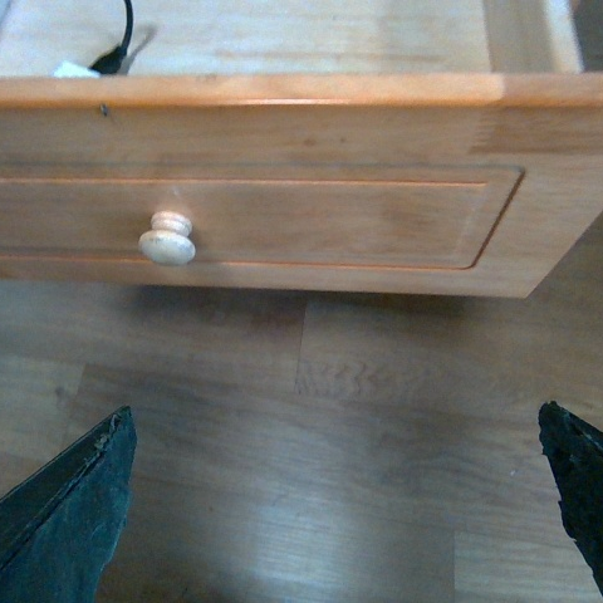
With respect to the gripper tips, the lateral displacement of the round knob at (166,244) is 62 millimeters to the left.
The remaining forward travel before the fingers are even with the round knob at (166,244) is 127 millimeters.
